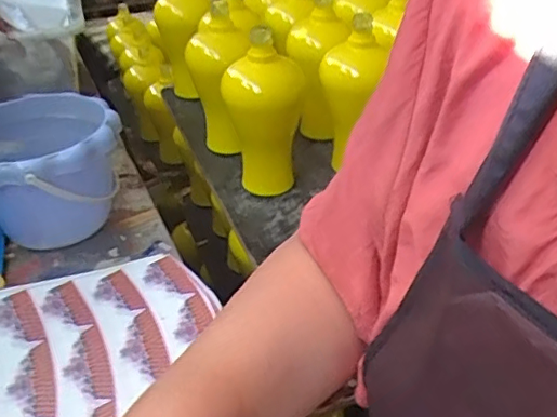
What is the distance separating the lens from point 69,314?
1.737ft

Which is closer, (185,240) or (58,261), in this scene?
(58,261)

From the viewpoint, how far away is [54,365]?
1.589 feet

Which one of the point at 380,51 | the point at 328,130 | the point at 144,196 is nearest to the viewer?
the point at 144,196

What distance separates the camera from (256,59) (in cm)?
71.8

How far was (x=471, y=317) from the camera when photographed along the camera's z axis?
0.221 metres

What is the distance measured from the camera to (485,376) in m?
0.218

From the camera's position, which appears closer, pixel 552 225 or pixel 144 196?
pixel 552 225

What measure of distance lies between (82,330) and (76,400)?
7.3 centimetres

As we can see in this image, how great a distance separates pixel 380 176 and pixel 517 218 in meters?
0.075

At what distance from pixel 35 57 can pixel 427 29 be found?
66.7 centimetres

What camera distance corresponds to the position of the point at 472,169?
250 millimetres

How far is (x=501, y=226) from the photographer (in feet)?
0.767

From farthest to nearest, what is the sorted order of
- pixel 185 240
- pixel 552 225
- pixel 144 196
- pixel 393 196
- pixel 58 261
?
pixel 185 240
pixel 144 196
pixel 58 261
pixel 393 196
pixel 552 225

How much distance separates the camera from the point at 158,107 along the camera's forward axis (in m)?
1.378

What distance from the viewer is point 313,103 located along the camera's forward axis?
75.7cm

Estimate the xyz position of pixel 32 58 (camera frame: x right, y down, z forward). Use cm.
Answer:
(-31.8, -19.4, 79.0)

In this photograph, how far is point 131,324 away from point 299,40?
0.518m

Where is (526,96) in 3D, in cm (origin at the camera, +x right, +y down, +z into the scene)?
(9.0, -4.0, 22.0)

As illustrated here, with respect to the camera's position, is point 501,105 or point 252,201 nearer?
point 501,105

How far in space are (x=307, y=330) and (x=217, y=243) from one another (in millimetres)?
819

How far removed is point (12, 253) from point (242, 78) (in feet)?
1.071

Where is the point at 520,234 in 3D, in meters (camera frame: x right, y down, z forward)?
(0.090, 0.010, 0.227)
